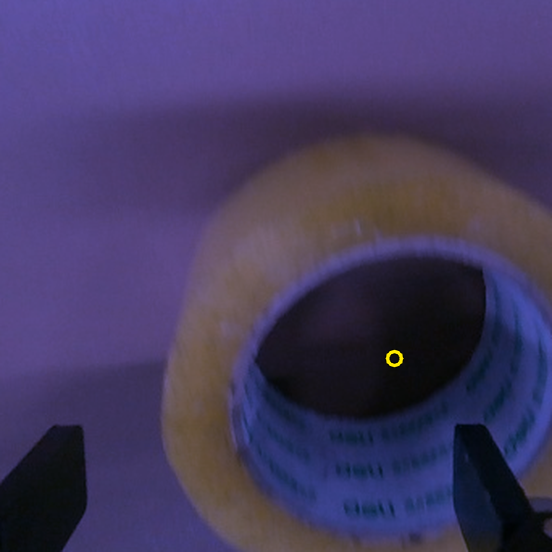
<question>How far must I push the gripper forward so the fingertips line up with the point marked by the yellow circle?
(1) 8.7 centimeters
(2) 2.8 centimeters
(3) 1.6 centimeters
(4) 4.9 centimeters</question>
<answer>2</answer>
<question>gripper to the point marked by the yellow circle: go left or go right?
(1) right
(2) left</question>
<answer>1</answer>
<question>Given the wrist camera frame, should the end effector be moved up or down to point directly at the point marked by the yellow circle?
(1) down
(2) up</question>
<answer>2</answer>
